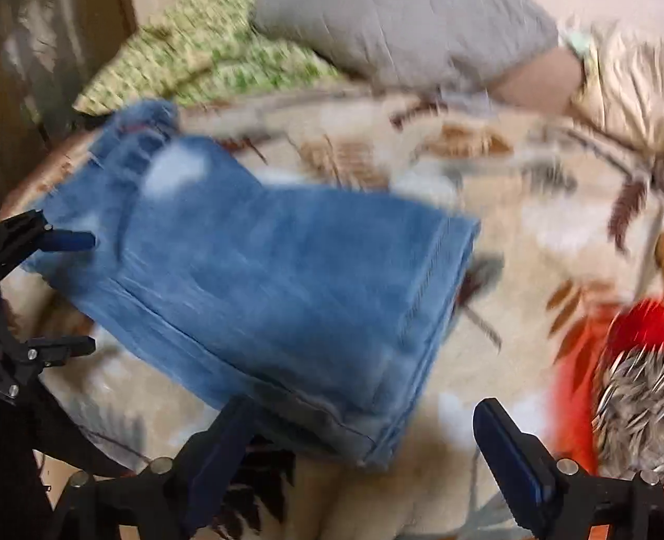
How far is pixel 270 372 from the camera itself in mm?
172

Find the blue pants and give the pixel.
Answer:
(276, 281)

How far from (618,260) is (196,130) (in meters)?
0.585

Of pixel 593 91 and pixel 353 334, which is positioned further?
pixel 593 91

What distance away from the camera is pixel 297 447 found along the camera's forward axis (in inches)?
6.15

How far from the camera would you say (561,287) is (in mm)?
214

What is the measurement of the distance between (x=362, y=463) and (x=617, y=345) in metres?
0.199

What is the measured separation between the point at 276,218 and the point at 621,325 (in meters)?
0.259

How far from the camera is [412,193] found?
29.4cm

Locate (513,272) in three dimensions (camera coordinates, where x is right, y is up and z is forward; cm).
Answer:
(14.4, 0.1, 23.0)

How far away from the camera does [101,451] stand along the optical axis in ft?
0.551

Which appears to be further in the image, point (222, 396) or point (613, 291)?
point (613, 291)

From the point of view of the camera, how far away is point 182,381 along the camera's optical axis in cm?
18.5

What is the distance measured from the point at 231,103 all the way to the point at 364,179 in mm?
363

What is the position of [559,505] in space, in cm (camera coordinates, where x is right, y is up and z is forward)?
(5.3, -5.4, 4.6)

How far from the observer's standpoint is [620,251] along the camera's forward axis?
236mm

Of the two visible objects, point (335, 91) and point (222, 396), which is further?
point (335, 91)

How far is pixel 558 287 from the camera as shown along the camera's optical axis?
21.4cm
